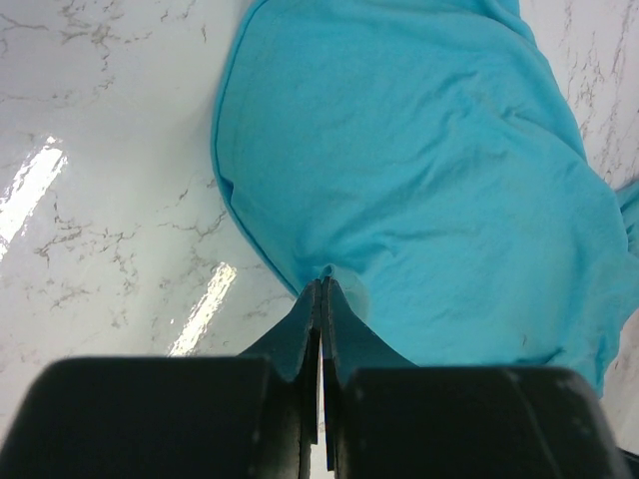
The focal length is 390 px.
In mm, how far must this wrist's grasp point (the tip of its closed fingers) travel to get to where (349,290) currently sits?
152

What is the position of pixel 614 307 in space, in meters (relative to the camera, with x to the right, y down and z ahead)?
(0.366, 0.085, 0.489)

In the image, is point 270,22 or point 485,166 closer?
point 270,22

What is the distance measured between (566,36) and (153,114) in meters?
0.38

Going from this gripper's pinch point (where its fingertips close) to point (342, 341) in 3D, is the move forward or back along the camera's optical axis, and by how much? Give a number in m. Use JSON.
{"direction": "back", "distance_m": 0.061}

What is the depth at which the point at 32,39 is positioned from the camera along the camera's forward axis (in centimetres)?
18.5

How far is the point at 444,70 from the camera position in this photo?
0.30 metres

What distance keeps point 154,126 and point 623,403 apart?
0.73m

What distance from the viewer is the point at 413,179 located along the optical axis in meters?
0.31

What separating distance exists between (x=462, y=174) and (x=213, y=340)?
0.24m

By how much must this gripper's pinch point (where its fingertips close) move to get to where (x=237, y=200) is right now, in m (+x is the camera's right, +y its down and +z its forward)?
(-0.054, -0.044, 0.097)

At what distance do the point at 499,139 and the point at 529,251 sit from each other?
12.9cm

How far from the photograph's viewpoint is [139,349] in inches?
9.28

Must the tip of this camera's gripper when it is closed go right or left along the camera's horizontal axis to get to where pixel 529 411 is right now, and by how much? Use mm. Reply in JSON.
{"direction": "right", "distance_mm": 18}

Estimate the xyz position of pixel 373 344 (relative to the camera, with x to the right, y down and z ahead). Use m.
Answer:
(0.011, 0.023, 0.087)

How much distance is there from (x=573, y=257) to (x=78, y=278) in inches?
18.75

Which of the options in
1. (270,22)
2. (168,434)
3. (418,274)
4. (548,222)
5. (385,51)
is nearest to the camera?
(168,434)

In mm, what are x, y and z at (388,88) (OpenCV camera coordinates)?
(47, -112, 285)

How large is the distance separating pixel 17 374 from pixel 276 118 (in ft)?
0.68

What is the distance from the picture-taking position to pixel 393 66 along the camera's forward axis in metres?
0.28

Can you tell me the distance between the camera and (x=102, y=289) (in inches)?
8.66

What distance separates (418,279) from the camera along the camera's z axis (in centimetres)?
33.6

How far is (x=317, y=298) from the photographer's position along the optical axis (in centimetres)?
12.3

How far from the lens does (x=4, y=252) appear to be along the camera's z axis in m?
0.20

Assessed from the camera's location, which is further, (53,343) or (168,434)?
(53,343)

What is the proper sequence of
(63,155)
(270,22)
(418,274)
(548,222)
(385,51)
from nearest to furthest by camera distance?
1. (63,155)
2. (270,22)
3. (385,51)
4. (418,274)
5. (548,222)

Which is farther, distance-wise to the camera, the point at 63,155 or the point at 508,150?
the point at 508,150
